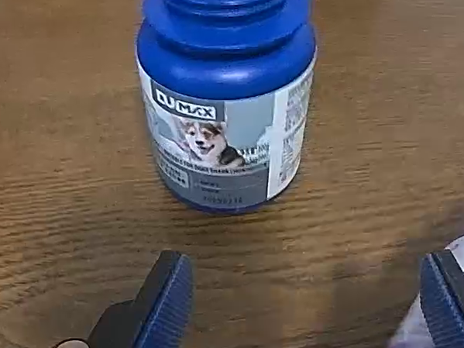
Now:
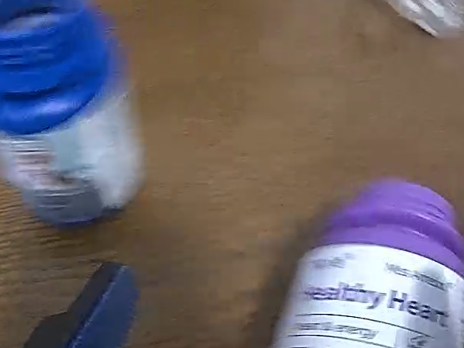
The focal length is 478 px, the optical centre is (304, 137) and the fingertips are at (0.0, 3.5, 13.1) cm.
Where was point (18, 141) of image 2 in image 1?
[185, 104]
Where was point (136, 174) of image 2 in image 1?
[294, 164]
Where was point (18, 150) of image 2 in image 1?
[183, 115]
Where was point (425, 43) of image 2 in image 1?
out of view
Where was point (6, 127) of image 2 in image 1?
[175, 86]
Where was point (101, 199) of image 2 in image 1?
[266, 185]
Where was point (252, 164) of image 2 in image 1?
[392, 168]
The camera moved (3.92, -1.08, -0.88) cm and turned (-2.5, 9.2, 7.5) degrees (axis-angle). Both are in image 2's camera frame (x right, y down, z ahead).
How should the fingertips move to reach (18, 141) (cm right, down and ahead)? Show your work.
In image 1: (185, 104)
Lens distortion: too large to triangulate
Depth ≈ 14.7 cm
Right of the camera ≈ -10.1 cm
Down from the camera ≈ 0.2 cm
From the fingertips = (right, down, depth) - fingertips = (-10.1, 0.2, 14.7) - (0.0, 3.5, 13.1) = (-10.1, -3.3, 1.6) cm
Is that point where the fingertips would close? no
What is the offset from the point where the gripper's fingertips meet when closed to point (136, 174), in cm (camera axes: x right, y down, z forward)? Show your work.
In image 1: (294, 164)
Lens distortion: too large to triangulate
Depth ≈ 19.9 cm
Right of the camera ≈ -7.3 cm
Down from the camera ≈ 1.6 cm
From the fingertips = (right, down, depth) - fingertips = (-7.3, 1.6, 19.9) - (0.0, 3.5, 13.1) = (-7.3, -1.9, 6.8) cm
Is that point where the fingertips would close? no
